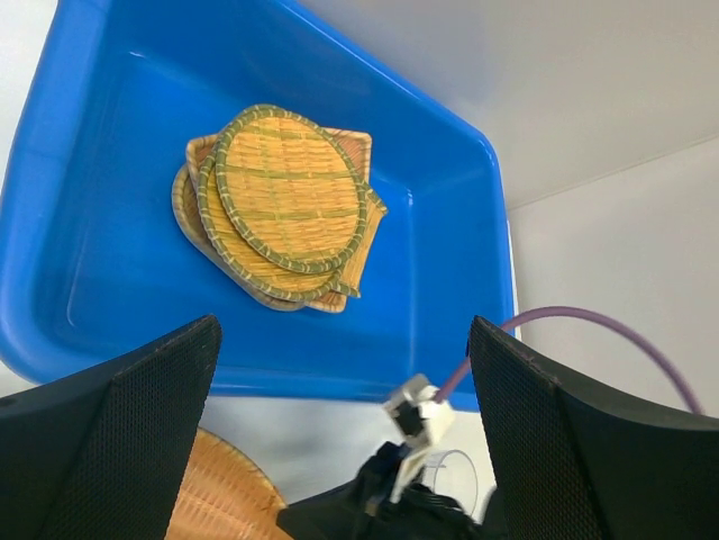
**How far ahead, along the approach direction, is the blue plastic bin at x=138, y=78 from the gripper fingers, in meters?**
0.354

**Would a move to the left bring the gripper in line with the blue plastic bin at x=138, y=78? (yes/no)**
yes

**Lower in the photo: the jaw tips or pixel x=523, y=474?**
pixel x=523, y=474

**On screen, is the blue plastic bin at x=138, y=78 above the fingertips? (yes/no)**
yes

